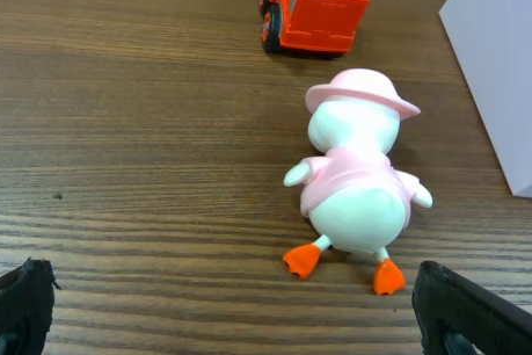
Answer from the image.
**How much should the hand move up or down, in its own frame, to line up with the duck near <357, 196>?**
You'd move 0.028 meters down.

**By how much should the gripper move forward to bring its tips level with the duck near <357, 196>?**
That'd be 0.080 meters.

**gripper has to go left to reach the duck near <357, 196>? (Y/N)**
N

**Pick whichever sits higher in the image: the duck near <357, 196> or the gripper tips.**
In the image, the duck near <357, 196> appears higher than the gripper tips.

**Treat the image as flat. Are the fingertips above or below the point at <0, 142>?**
In the image, the fingertips are below the point at <0, 142>.

